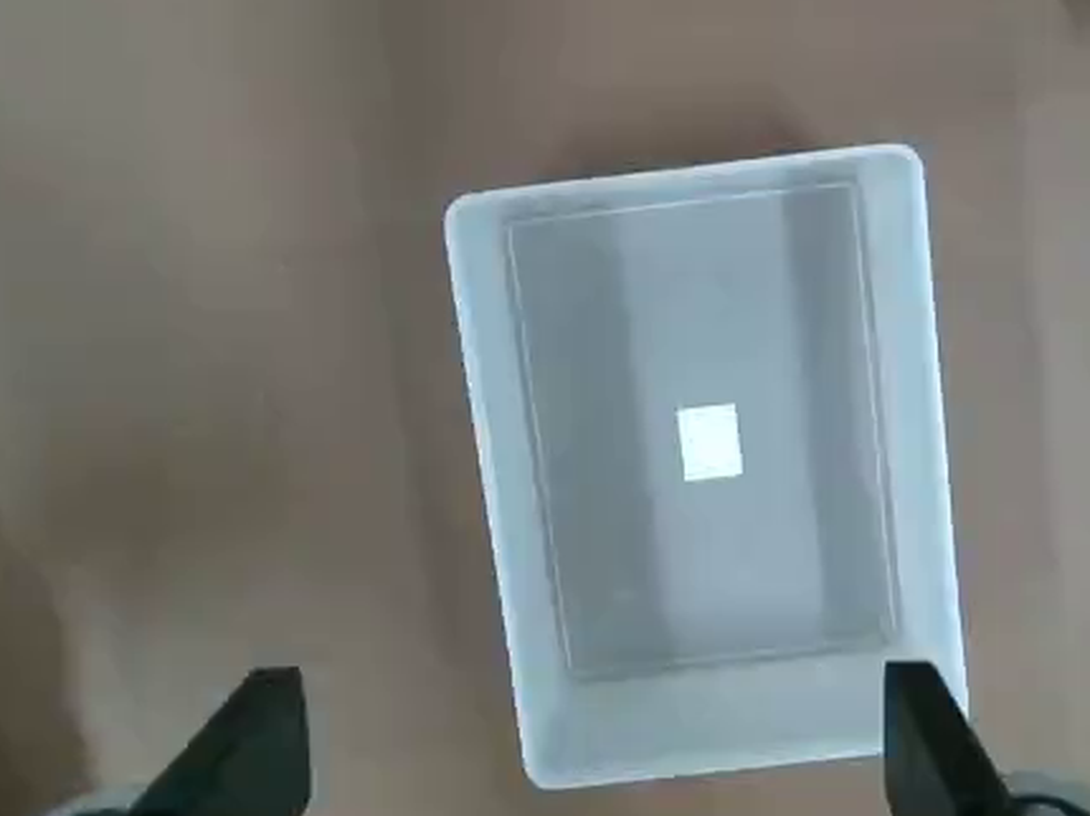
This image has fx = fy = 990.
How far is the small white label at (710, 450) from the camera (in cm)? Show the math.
Actual size ≈ 4.4 cm
Edges: (705, 406), (713, 476)
Apparent size = √((713 - 705)² + (476 - 406)²) = 70 px
Distance from the camera = focal length · actual size / apparent size = 990 · 4.4 / 70 = 62.2 cm
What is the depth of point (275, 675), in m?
0.145
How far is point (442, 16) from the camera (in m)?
0.573
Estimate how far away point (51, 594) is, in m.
0.620
